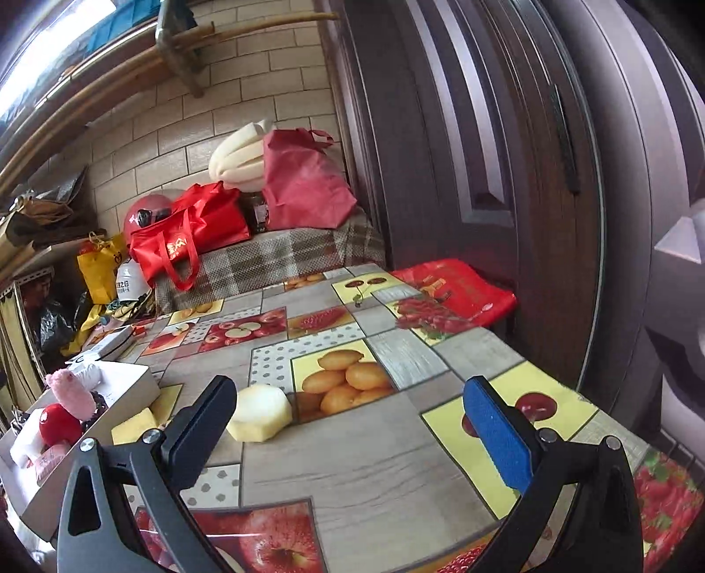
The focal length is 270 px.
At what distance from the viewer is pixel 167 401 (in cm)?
27.0

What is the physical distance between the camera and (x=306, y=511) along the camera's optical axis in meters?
0.14

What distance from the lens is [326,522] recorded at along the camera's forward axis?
5.02 inches

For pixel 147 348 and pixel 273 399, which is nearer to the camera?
pixel 273 399

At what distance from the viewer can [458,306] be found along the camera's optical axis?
1.975ft

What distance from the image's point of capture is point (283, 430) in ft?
0.72

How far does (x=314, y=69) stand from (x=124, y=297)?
1.21 meters

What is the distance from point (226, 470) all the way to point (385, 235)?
737mm

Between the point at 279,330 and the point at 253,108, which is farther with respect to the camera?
the point at 253,108

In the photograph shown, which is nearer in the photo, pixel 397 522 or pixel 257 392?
pixel 397 522

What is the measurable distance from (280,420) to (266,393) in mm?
34

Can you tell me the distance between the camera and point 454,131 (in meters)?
0.58

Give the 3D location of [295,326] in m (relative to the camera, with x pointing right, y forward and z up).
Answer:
(-0.084, 0.420, -0.044)

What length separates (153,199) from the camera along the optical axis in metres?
0.75

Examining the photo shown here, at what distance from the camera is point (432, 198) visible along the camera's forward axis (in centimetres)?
75.9

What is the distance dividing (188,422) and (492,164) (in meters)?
0.66

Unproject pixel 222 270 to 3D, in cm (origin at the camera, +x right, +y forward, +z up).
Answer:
(-36.9, 72.8, 8.2)
